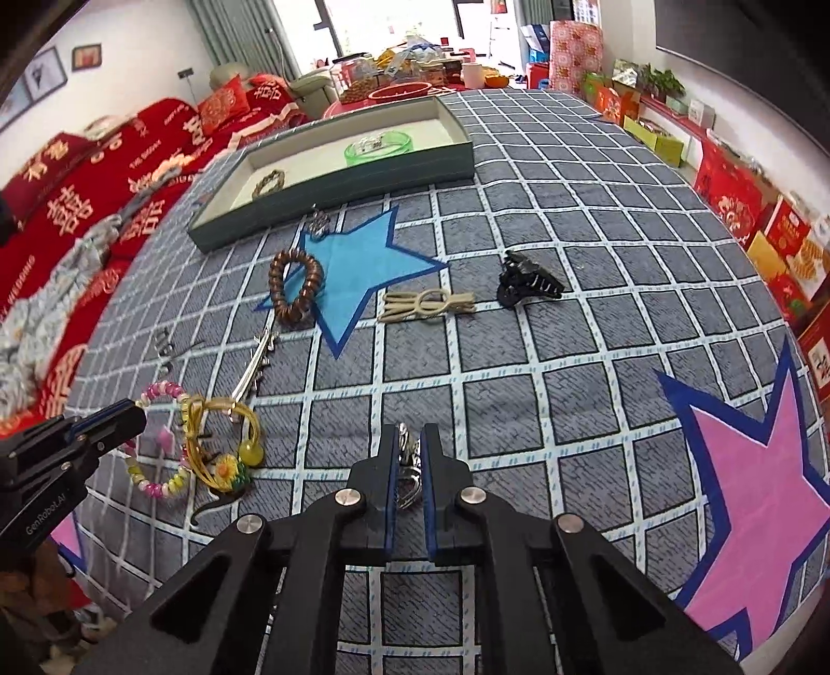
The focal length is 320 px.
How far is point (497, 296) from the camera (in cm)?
17.2
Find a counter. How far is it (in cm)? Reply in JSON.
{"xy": [519, 364], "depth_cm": 15.0}
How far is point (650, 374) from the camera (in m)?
0.130
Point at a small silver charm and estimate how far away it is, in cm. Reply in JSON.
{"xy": [319, 224], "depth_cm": 24.7}
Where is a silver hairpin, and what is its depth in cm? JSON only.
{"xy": [257, 364], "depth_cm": 17.8}
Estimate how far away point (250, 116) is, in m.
1.373
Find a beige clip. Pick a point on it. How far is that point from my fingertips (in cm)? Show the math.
Where the fingertips would meet: at (408, 443), depth ≈ 12.9 cm
Beige clip: at (428, 306), depth ≈ 17.6 cm
Forward = object depth - fingertip depth = 17.6 - 12.9 = 4.7 cm
Right of the fingertips ≈ 1.1 cm
Down from the fingertips ≈ -6.4 cm
Total distance = √(forward² + right² + down²) = √(4.7² + 1.1² + (-6.4)²) = 8.0 cm
